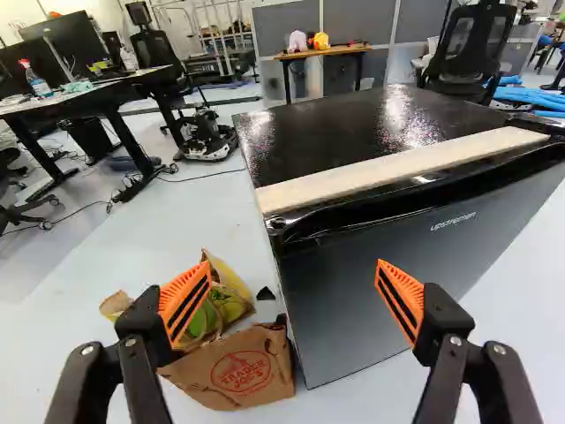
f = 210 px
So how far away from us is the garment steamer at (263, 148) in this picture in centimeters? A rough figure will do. I can't find the garment steamer in this picture.
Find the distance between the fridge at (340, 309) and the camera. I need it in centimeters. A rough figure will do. 34 cm.
